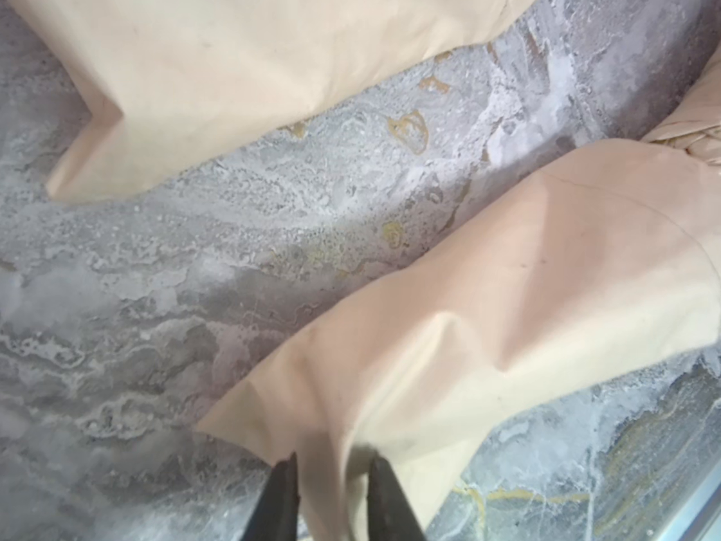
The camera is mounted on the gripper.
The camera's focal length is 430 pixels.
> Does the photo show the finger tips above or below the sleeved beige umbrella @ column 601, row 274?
below
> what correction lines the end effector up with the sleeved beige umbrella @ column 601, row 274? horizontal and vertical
70mm right; 28mm up
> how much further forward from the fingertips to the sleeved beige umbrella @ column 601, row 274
35mm
